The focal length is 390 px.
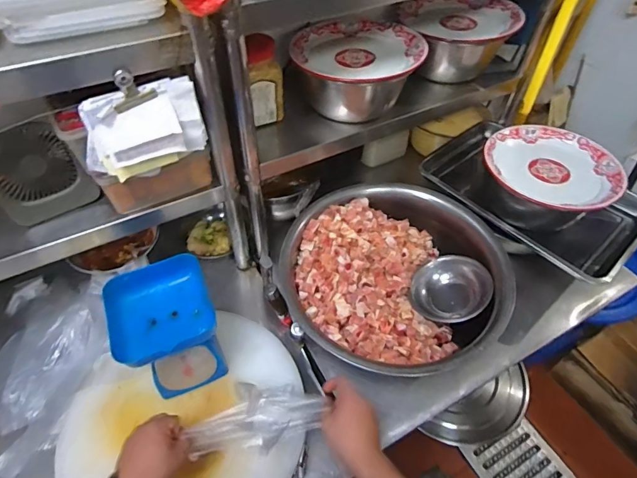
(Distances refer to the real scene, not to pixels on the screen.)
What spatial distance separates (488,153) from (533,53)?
29.6 centimetres

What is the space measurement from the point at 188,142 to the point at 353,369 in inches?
20.74

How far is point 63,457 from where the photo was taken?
0.64 m

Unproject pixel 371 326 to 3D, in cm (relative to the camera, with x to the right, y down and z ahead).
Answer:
(10.0, 16.7, 75.2)

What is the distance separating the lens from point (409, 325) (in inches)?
31.36

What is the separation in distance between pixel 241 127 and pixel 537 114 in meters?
1.29

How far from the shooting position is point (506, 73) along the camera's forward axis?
1048 millimetres

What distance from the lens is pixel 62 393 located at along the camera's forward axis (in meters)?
0.76

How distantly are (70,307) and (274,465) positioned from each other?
0.57 metres

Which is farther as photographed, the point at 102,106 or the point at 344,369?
the point at 344,369

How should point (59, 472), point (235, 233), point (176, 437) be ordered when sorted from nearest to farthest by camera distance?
point (176, 437)
point (59, 472)
point (235, 233)

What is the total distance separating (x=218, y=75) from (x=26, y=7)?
0.24 meters

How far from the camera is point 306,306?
31.07 inches

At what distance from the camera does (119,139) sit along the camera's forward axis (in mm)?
569

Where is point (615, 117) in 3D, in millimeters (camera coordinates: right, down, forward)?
(1045, -427, 1404)

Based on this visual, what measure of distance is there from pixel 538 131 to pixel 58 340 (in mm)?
1188

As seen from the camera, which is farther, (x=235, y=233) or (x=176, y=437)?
(x=235, y=233)

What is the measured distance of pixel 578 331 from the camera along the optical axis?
138.6cm

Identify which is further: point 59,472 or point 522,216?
point 522,216

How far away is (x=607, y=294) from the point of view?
93.5cm

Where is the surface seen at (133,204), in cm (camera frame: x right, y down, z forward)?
(-33.4, -6.2, 70.3)

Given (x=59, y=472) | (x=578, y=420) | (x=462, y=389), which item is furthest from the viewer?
(x=578, y=420)

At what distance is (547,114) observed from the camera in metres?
1.52
